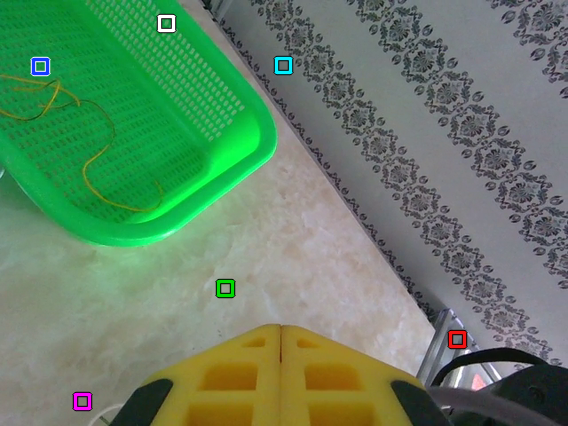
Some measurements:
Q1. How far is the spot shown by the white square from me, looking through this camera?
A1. I'd estimate 402 millimetres.

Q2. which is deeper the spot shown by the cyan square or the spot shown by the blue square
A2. That would be the spot shown by the cyan square.

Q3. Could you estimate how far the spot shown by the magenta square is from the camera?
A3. 264 millimetres from the camera.

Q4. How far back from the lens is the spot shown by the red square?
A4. Close to 598 millimetres.

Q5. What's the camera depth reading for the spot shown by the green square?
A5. About 383 millimetres from the camera.

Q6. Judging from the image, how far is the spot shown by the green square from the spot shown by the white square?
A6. Around 311 millimetres.

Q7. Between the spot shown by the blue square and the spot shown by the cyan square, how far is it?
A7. roughly 406 millimetres

